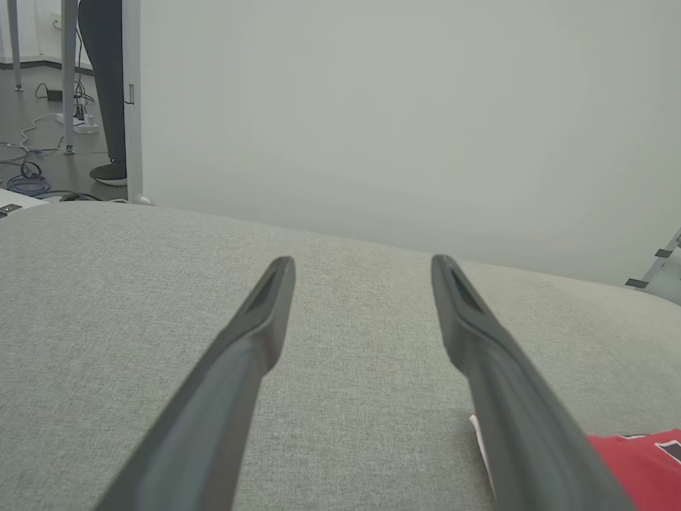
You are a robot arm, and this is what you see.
Looking at pixel (543, 78) and pixel (74, 152), what sits nearer the lens is pixel (543, 78).
Looking at pixel (430, 221) and pixel (373, 309), what sits nearer the lens is pixel (373, 309).
Looking at pixel (87, 399) and pixel (571, 216), what sits nearer the lens is pixel (87, 399).
The depth of pixel (488, 228) is 75 cm.
Taking depth into account, pixel (74, 152) and pixel (571, 216) are 179 cm apart.
